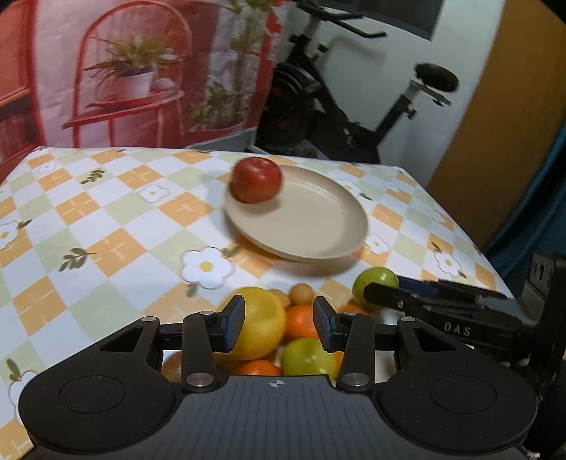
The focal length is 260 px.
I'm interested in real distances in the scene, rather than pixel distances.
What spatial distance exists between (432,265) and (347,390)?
36.8cm

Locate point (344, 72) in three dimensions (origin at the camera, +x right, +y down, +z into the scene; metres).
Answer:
(0.378, -0.943, 1.243)

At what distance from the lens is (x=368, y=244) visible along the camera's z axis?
0.355m

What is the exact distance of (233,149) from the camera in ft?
4.226

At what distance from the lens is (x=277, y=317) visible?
0.194 meters

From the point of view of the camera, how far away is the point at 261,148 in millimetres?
1458

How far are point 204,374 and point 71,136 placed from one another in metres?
0.837

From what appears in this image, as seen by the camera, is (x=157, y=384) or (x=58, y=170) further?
(x=58, y=170)

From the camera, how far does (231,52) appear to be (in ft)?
2.813

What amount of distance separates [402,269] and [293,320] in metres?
0.200

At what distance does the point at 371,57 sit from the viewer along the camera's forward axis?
1113 mm

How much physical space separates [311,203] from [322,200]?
22 millimetres

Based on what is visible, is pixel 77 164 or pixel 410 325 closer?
pixel 410 325

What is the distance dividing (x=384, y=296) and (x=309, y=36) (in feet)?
4.274

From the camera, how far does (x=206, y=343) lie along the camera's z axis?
0.081 metres

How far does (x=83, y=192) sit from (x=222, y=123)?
909 mm

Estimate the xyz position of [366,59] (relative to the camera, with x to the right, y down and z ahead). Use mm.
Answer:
(483, -974, 1137)

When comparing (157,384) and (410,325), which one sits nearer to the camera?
(157,384)

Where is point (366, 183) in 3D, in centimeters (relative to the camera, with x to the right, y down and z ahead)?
(17.5, -10.9, 49.2)

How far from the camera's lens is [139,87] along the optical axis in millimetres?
657

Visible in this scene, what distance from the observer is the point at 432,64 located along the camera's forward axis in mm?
711

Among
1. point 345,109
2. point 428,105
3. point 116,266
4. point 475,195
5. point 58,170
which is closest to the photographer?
point 116,266

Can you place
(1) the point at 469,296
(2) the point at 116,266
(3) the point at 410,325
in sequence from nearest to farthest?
(3) the point at 410,325 < (1) the point at 469,296 < (2) the point at 116,266
